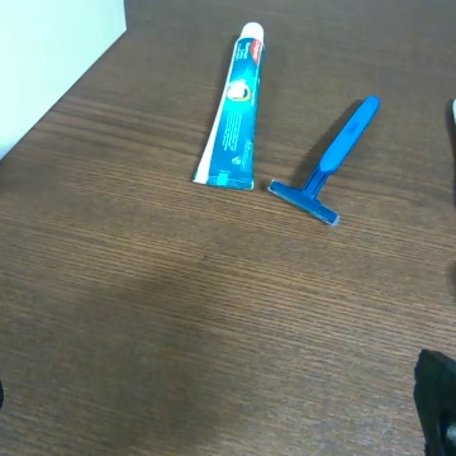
Move the end effector until it points at the toothpaste tube — how far in each direction, sideways and vertical? (in millimeters) Return JSON. Use signs: + is right and up. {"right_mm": 15, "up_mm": 3}
